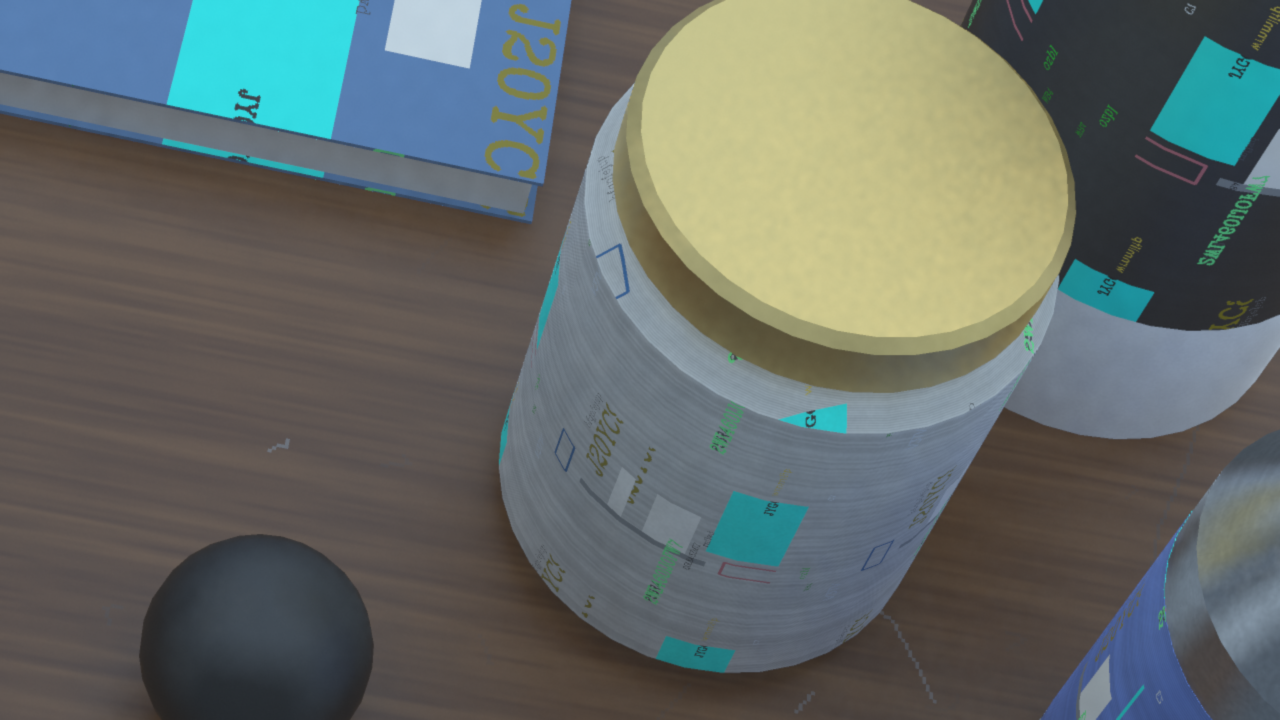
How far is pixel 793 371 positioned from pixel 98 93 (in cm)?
18.0

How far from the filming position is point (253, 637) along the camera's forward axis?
46.8 centimetres

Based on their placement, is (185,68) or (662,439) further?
(185,68)

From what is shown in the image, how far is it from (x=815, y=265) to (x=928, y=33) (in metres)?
0.055

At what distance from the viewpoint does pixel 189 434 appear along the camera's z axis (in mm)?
531

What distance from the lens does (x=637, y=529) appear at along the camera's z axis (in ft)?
1.608

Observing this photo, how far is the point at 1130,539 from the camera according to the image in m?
0.563

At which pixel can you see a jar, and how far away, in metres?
(781, 325), 0.438 metres

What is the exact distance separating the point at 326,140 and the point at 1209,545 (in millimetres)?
204

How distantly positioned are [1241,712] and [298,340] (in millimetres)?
202

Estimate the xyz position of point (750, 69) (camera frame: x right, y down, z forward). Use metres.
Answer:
(0.018, -0.047, 0.463)

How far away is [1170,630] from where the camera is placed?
0.451m

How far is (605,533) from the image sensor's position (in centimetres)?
49.7

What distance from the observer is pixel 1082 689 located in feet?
1.604

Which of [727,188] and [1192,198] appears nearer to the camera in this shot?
[727,188]

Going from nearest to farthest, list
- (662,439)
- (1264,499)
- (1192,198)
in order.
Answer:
(1264,499) → (662,439) → (1192,198)

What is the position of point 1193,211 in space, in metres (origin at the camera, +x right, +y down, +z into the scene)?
(0.100, -0.027, 0.513)

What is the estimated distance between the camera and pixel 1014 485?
56.4cm
